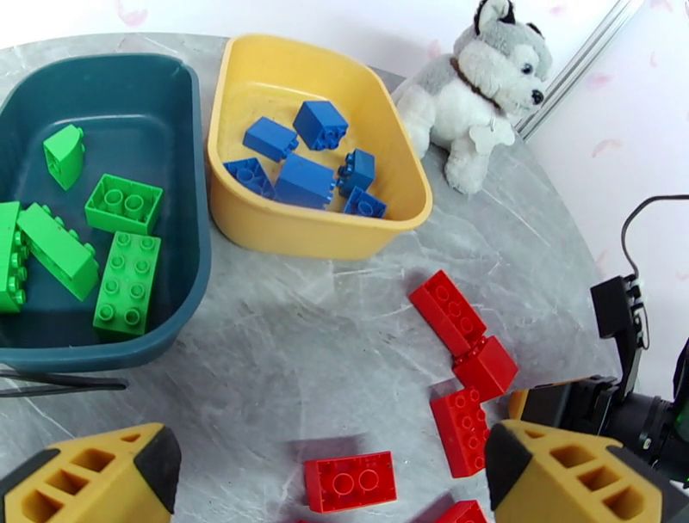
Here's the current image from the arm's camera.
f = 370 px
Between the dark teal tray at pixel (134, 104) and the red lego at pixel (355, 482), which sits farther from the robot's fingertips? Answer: The dark teal tray
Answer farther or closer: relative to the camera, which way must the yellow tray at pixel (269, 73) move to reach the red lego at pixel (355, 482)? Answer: Closer
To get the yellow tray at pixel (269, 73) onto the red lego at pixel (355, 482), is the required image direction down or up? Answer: Down
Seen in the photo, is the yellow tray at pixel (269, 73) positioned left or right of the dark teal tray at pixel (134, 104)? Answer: Right
